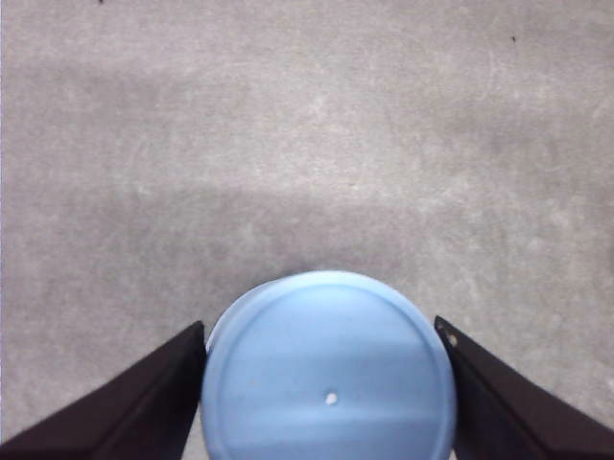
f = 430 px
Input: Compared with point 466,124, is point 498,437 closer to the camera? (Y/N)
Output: Y
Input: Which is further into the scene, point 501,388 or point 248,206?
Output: Comparing point 248,206 and point 501,388, the more distant object is point 248,206.
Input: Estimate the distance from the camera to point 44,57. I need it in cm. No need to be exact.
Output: Point 44,57 appears at a camera distance of 22 cm.
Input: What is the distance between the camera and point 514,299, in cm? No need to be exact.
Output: Point 514,299 has a depth from the camera of 22 cm.
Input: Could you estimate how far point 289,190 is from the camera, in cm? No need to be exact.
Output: The image puts point 289,190 at a depth of 22 cm.
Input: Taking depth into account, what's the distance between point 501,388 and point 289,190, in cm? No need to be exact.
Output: The distance of point 501,388 from point 289,190 is about 15 cm.
